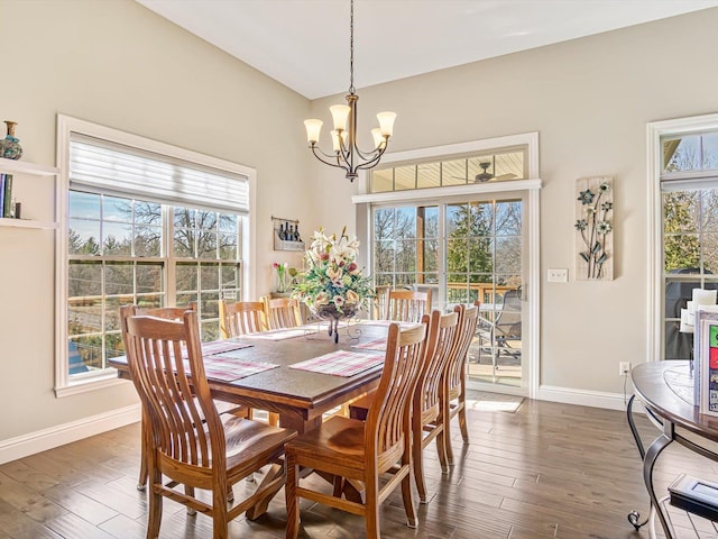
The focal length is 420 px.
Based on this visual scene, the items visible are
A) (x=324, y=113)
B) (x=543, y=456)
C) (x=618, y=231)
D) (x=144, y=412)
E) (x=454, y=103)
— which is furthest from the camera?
(x=324, y=113)

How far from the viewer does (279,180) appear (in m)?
4.93

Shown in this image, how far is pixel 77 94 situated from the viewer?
3.04 metres

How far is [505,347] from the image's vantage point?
427 cm

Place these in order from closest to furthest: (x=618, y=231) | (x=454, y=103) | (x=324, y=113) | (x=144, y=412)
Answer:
(x=144, y=412) < (x=618, y=231) < (x=454, y=103) < (x=324, y=113)

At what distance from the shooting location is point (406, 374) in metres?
1.84

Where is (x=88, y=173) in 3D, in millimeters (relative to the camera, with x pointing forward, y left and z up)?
(3121, 2004, 709)

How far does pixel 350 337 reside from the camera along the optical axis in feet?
9.51

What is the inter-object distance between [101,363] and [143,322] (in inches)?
82.4

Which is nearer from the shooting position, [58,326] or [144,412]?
[144,412]

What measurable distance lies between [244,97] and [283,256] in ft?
5.80

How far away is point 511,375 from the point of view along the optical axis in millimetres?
4234

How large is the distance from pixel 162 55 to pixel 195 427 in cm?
328

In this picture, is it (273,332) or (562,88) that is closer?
(273,332)

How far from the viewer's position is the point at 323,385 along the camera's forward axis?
172 cm

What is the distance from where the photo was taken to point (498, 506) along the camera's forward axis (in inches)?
86.6

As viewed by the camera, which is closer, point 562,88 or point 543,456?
point 543,456

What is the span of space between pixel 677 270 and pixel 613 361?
0.95 m

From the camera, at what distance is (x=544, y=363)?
13.3 feet

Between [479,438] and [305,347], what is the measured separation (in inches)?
60.7

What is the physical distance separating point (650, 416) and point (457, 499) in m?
1.10

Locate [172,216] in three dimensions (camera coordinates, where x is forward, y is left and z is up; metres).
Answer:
(3.79, 1.68, 0.48)

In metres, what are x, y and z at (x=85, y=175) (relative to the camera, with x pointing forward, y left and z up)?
(3.11, 2.01, 0.69)
